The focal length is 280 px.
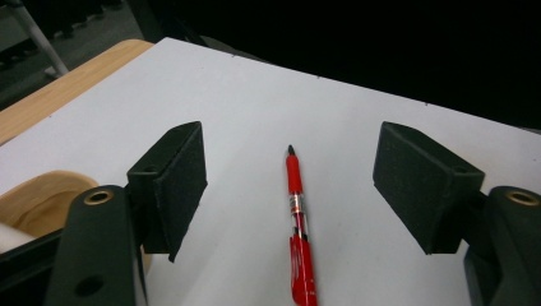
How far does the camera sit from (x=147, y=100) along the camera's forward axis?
1.089ft

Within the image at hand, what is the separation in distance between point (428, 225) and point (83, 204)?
0.311ft

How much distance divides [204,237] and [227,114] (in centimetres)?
14.2

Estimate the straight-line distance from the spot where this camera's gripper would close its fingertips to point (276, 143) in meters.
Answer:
0.16

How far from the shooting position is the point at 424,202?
0.275 ft

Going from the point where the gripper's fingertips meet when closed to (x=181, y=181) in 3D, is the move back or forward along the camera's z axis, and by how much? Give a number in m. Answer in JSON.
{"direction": "back", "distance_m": 0.026}

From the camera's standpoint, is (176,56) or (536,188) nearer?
(536,188)

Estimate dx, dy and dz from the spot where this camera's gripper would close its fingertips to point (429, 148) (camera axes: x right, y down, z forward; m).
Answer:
(0.040, -0.003, -0.026)

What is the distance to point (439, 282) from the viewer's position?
0.592 ft

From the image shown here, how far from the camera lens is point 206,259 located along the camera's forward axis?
0.664 ft

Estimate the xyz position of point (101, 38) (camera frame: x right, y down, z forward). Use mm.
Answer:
(-1127, -766, 1835)

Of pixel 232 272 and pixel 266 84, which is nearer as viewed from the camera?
pixel 232 272

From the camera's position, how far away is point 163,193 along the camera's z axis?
7.4 centimetres

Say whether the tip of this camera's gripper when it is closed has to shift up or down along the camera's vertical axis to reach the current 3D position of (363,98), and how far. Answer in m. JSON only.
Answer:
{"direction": "up", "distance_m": 0.062}

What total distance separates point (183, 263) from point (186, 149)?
0.14m

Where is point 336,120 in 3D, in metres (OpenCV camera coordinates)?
(0.068, -0.034, 0.286)

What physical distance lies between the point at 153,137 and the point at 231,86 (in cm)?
11.0

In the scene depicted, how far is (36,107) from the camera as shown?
1.186ft

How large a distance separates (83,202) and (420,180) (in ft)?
0.31

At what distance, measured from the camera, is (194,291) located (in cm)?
18.9

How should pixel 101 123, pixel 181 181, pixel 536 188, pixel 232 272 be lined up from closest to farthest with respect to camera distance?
pixel 181 181, pixel 232 272, pixel 536 188, pixel 101 123

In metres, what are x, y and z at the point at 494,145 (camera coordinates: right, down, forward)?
(0.204, -0.007, 0.250)

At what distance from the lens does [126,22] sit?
197.9 centimetres

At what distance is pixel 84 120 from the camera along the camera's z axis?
1.037ft

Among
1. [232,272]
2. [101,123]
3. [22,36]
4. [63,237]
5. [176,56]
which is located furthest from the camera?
[22,36]

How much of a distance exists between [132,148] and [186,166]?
22.4cm
